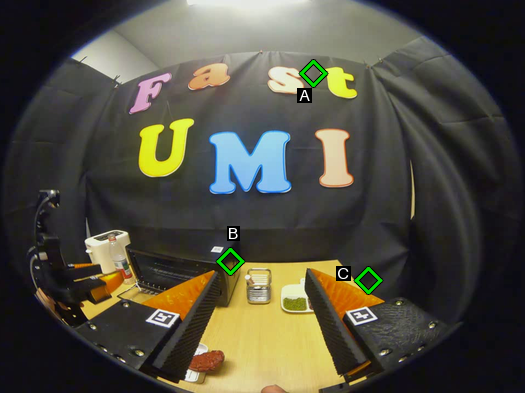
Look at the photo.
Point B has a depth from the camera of 48 cm.
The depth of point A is 71 cm.
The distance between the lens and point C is 66 cm.
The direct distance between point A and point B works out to 107 cm.
